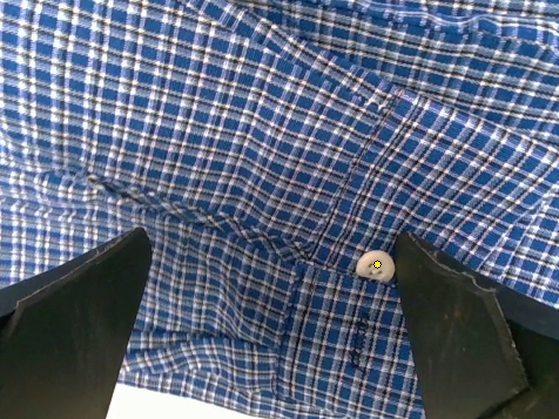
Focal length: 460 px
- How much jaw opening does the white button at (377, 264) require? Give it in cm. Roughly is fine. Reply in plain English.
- For the white button at (377, 264), the width is 1 centimetre.
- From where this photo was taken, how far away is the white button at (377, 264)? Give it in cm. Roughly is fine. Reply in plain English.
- The depth of the white button at (377, 264) is 14 centimetres.
